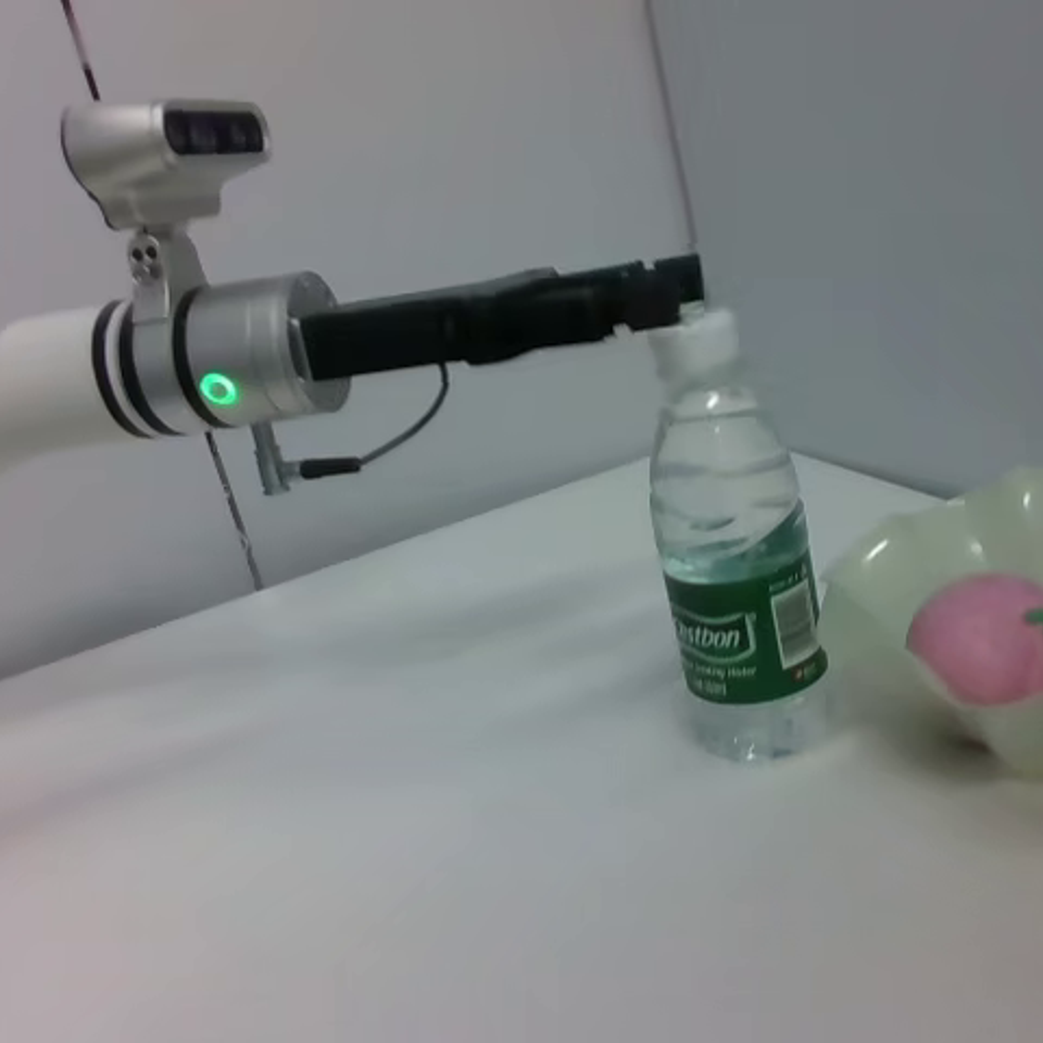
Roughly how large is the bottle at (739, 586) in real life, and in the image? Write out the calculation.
True span ≈ 18.4 cm
Endpoints: (693, 308), (768, 756)
Span in the image = √((768 - 693)² + (756 - 308)²) = 454 px
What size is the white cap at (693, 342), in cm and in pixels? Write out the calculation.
True span ≈ 3.2 cm
Endpoints: (655, 351), (737, 333)
Span in the image = √((737 - 655)² + (351 - 333)²) = 84 px
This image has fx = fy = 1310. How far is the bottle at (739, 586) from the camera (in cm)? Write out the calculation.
Distance = focal length · true span / span in the image = 1310 · 18.4 / 454 = 53.1 cm
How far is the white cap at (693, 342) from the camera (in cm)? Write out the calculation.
Distance = focal length · true span / span in the image = 1310 · 3.2 / 84 = 49.9 cm
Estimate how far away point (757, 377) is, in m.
0.927
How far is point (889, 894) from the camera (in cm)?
44.6
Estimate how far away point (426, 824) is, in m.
0.551
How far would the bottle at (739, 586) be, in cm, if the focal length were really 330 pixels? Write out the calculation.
Distance = focal length · true span / span in the image = 330 · 18.4 / 454 = 13.4 cm
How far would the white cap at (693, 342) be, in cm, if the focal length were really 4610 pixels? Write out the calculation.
Distance = focal length · true span / span in the image = 4610 · 3.2 / 84 = 175.6 cm
